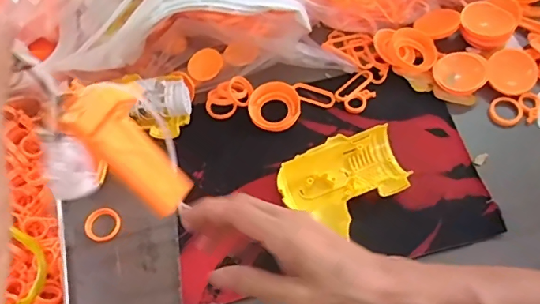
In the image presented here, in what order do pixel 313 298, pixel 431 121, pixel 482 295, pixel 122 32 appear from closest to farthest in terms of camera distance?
pixel 313 298 → pixel 482 295 → pixel 122 32 → pixel 431 121

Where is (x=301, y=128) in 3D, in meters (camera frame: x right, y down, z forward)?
(0.037, -0.026, 0.521)

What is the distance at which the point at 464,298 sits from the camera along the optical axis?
30.7cm

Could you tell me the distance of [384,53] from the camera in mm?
533

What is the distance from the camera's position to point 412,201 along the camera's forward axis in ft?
1.54

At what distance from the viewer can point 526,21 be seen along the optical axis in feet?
1.87

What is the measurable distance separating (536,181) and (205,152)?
354 millimetres

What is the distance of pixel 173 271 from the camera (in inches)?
17.58

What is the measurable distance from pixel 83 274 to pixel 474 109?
457 mm

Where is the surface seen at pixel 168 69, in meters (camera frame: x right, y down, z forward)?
(-0.125, -0.102, 0.578)

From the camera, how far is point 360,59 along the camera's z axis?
0.56 meters

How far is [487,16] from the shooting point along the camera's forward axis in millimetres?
544

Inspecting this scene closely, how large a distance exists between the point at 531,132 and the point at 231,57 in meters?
0.35

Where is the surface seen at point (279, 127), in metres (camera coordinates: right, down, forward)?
(0.012, -0.027, 0.518)

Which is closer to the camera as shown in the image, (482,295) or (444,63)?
(482,295)

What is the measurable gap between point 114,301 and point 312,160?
23.9 cm

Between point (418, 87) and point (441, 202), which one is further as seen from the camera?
point (418, 87)

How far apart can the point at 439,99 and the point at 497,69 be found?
0.231ft

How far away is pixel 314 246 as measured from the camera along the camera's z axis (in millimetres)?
293

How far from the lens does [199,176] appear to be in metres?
0.50

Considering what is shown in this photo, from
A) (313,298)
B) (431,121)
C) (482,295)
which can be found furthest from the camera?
(431,121)

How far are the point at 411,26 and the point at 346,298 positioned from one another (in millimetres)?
391

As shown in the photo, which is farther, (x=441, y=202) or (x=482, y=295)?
(x=441, y=202)
